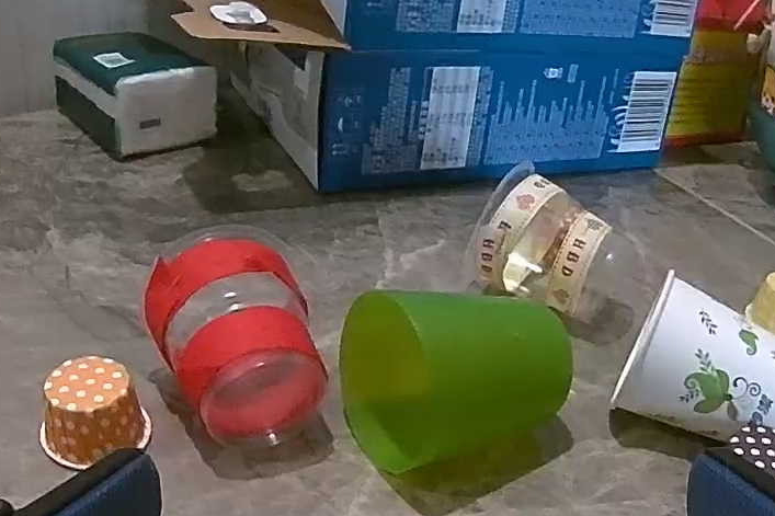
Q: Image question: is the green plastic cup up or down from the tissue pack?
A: down
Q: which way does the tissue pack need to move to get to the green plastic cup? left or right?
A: right
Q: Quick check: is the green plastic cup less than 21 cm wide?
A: Yep
